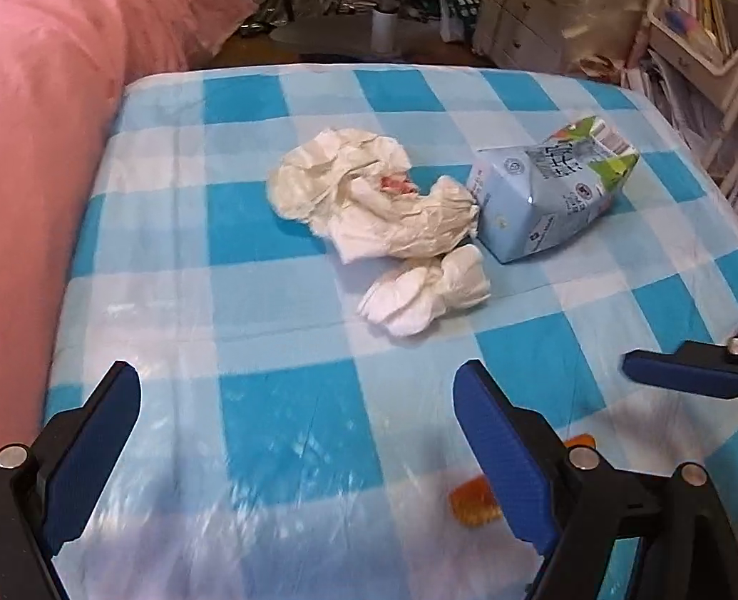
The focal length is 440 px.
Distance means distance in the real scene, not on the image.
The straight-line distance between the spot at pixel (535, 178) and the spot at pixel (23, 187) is 25.2 centimetres.
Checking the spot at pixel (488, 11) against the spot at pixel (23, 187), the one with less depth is the spot at pixel (23, 187).
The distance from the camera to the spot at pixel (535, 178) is 19.6 centimetres.
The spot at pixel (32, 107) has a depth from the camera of 18.3 centimetres.
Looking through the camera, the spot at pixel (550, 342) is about 20.0 centimetres away.
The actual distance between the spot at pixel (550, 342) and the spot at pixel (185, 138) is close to 23.2 centimetres.
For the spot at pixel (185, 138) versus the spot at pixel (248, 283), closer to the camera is the spot at pixel (248, 283).
